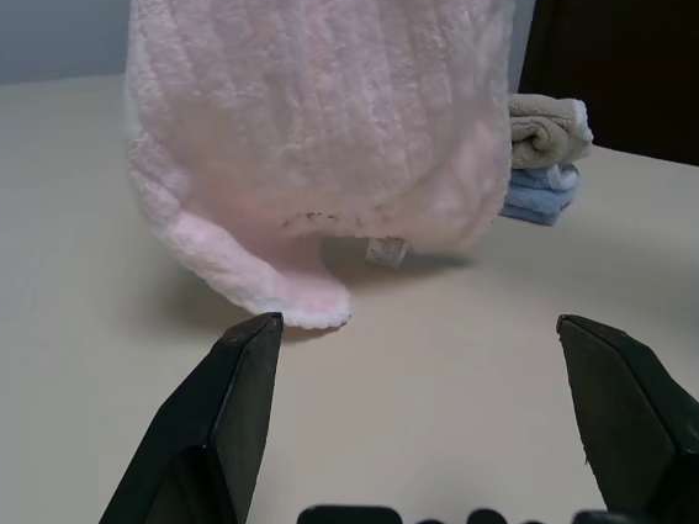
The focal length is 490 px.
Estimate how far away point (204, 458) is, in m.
0.074
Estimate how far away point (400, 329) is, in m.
0.274
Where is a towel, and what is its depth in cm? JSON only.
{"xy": [551, 135], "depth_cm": 38.7}
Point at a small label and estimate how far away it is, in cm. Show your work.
Pixel: (384, 252)
Edges: (369, 247), (404, 255)
Size in the image = √((404 − 369)² + (255 − 247)²) = 36 px
True size ≈ 2.4 cm
Depth = focal length × true size ÷ size in the image = 490 × 2.4 ÷ 36 = 32.7 cm
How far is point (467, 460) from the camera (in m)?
0.200
